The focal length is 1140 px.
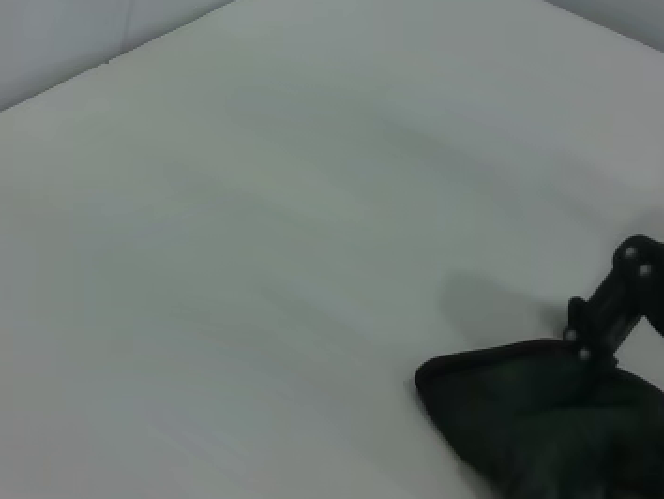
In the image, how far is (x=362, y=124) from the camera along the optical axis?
673 millimetres

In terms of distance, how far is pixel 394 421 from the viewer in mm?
480

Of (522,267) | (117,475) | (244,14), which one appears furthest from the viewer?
(244,14)

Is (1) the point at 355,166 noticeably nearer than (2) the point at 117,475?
No

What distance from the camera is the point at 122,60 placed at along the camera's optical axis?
65.0 centimetres

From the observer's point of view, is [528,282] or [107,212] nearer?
[107,212]

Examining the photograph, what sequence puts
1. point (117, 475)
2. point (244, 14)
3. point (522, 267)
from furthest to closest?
point (244, 14) → point (522, 267) → point (117, 475)

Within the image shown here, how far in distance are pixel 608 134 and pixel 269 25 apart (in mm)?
230

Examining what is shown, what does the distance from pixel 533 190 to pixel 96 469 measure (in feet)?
1.138

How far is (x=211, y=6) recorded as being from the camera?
0.729m

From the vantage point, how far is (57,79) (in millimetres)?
614

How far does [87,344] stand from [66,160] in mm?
131

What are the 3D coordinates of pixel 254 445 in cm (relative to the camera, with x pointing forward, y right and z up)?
(44.3, -3.0, -7.7)

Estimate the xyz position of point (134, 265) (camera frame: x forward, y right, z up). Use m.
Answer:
(0.509, -0.089, -0.007)

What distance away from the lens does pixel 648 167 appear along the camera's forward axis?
28.94 inches

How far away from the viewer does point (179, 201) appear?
55.7 centimetres

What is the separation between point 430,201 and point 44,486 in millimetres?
298

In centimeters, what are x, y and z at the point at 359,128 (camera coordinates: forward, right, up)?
(66.8, 1.6, 7.0)

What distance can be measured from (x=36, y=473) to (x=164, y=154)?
8.96 inches

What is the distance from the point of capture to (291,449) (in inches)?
17.62

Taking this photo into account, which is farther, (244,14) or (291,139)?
(244,14)

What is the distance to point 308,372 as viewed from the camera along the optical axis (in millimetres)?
487

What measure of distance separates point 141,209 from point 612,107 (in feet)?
1.244
